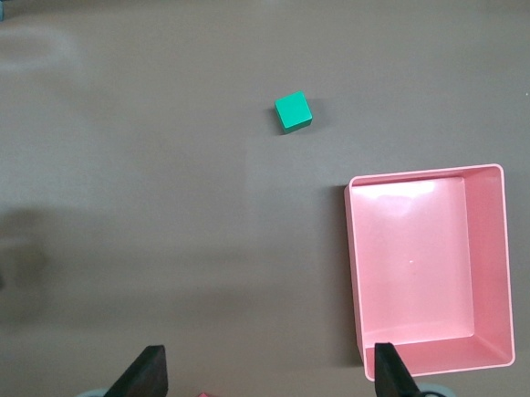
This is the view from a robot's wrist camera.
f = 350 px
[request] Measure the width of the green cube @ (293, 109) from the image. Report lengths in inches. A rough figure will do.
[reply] 2 in
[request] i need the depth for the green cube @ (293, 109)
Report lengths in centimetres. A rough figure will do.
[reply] 58 cm
